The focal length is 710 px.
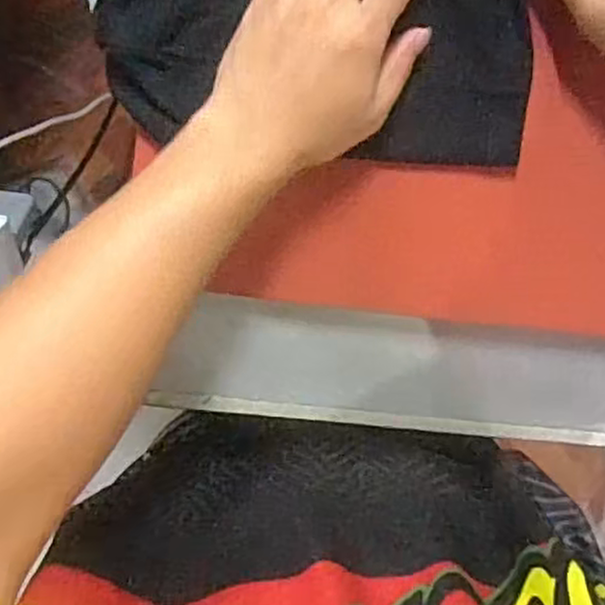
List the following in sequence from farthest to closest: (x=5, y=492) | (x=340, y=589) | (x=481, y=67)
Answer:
1. (x=481, y=67)
2. (x=340, y=589)
3. (x=5, y=492)

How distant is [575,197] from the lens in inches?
16.78

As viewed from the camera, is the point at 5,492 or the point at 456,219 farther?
the point at 456,219

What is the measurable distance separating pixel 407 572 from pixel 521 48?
0.291 meters

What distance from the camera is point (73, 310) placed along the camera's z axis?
0.293 m

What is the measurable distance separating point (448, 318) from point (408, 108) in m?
0.132

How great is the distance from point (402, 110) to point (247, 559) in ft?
0.849

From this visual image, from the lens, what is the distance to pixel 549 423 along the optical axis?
451mm

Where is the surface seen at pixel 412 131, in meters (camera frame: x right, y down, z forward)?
(0.067, -0.104, 0.418)

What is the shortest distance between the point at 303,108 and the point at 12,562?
0.231 metres

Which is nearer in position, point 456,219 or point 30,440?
point 30,440

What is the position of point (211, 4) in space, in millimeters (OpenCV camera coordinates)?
(-51, -171, 394)

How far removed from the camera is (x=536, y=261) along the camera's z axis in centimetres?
43.2

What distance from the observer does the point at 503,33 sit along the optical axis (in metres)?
0.402

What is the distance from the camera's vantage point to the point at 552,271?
1.421ft

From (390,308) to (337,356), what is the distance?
0.145ft

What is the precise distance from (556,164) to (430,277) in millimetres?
103

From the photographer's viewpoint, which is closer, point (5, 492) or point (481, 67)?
point (5, 492)

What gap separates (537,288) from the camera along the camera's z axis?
1.428 feet

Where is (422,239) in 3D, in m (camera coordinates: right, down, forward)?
(0.075, -0.040, 0.432)

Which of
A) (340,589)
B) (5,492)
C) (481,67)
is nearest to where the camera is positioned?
(5,492)

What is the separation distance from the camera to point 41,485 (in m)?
0.279

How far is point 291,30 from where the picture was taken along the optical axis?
352mm
